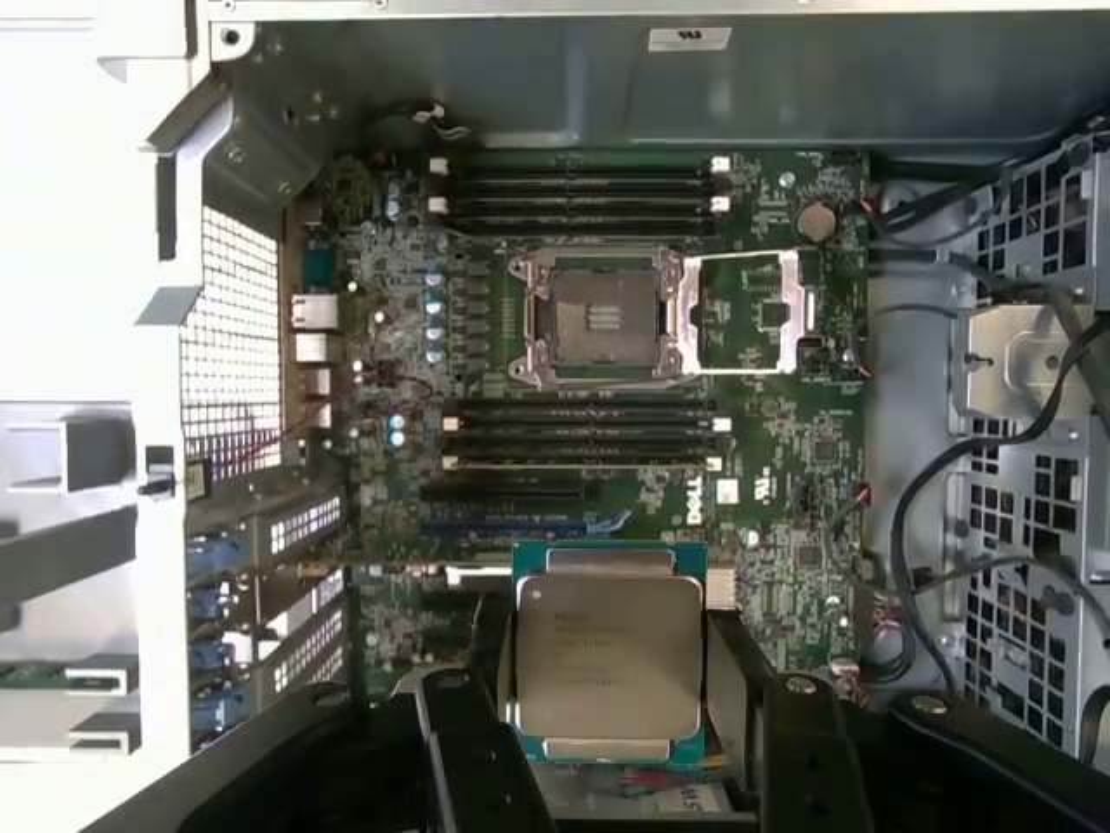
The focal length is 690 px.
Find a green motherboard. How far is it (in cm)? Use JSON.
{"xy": [599, 339], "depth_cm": 37.1}
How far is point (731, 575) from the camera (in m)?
0.372
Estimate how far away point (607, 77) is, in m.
0.291
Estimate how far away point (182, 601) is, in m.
0.234
